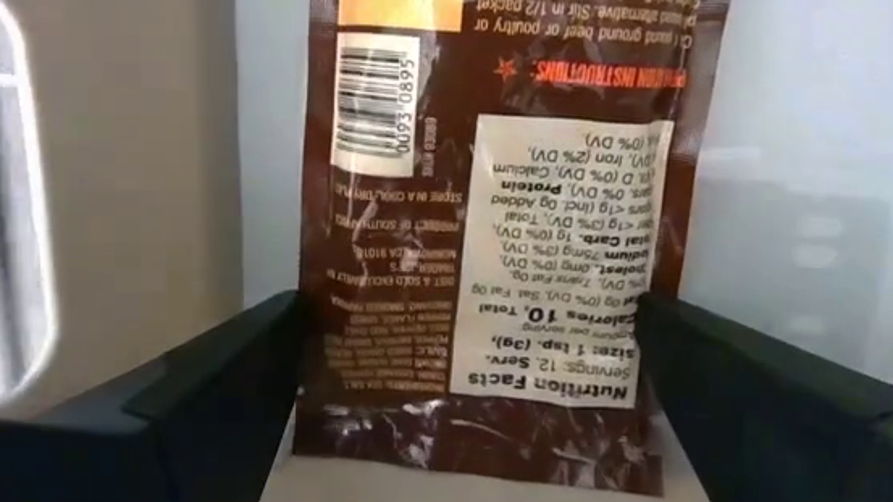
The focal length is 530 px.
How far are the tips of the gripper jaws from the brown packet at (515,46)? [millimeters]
54 millimeters
